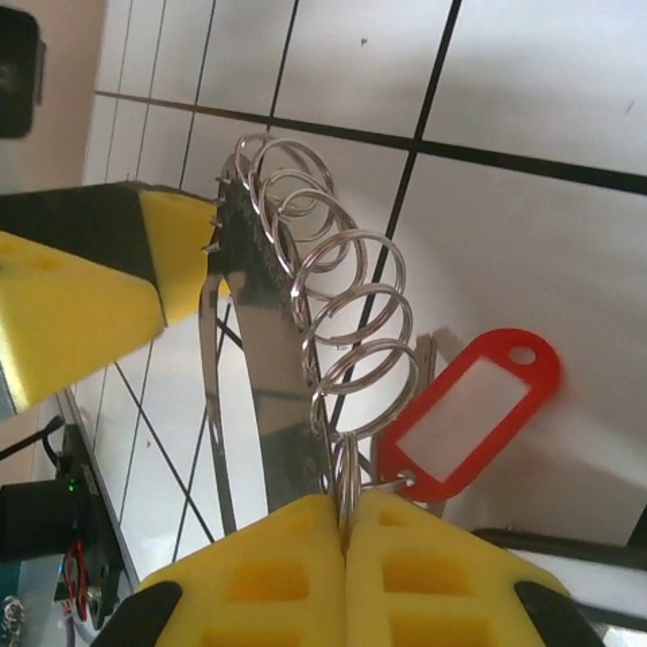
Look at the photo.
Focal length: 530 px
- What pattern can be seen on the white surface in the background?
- It has a grid of dark lines, like tiles.
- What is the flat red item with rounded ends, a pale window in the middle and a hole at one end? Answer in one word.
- Tag
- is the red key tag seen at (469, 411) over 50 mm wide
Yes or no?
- no
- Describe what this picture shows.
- Yellow gripper jaws hold metal rings with a red key tag attached, beside a dark strip carrying more rings, above a white tiled surface, with another yellow and black gripper on the left.
